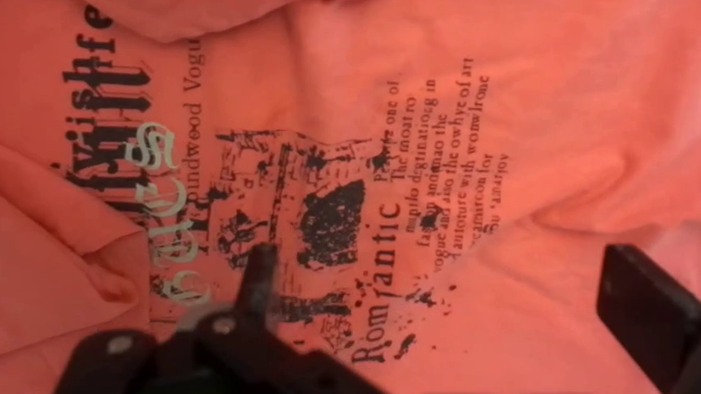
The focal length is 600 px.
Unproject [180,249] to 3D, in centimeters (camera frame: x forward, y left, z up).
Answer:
(30.9, 8.9, -2.8)

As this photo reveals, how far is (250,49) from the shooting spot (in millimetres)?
277

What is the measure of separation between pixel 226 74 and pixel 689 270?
272 mm

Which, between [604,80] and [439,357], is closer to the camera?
[604,80]

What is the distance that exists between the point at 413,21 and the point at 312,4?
4.9 centimetres

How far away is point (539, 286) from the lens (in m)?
0.340

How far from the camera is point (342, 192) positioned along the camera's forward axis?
30.3 cm

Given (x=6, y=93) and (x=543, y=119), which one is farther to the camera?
(x=543, y=119)

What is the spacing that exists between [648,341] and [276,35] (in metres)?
0.202

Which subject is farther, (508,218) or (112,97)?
(508,218)

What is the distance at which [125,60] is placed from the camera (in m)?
0.272

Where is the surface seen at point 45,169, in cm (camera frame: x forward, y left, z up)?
(28.6, 15.0, 1.4)

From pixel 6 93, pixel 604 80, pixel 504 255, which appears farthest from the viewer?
pixel 504 255

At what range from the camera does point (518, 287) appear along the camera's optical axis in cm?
33.9

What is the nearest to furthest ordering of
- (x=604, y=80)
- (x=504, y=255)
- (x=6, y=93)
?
(x=6, y=93)
(x=604, y=80)
(x=504, y=255)

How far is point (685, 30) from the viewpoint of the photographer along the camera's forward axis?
0.960 ft

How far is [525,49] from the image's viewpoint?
0.949ft

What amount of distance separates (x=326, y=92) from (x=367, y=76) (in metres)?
0.021

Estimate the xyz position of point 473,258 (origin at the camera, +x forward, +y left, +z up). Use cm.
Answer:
(33.0, -6.7, -3.4)

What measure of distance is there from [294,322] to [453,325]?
0.091m

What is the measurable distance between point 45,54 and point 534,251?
267 millimetres

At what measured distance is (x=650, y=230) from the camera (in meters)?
0.320

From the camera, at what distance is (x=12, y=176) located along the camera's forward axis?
0.934 ft
